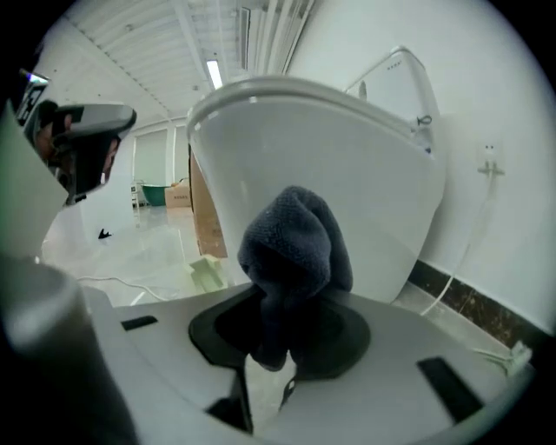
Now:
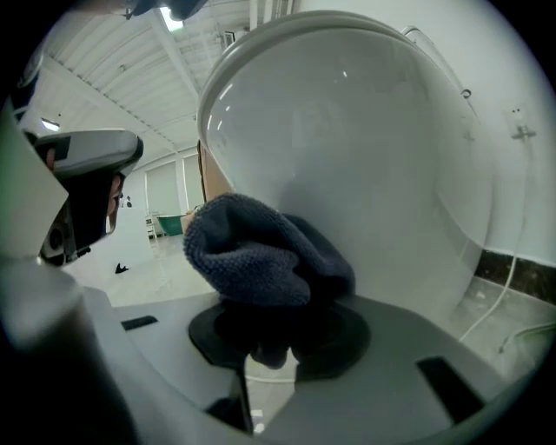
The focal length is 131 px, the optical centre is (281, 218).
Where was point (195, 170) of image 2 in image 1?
[185, 142]
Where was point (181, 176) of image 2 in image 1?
[170, 145]
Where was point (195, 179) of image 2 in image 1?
[185, 151]
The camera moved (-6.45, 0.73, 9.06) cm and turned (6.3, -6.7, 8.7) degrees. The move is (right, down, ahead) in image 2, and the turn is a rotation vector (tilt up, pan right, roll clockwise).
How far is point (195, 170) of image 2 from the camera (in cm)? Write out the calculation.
In image 1: (185, 142)
Lens distortion: too large to triangulate
Depth: about 368.5 cm
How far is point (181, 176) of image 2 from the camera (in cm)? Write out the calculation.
In image 1: (170, 145)
Lens distortion: too large to triangulate
Depth: about 359.4 cm
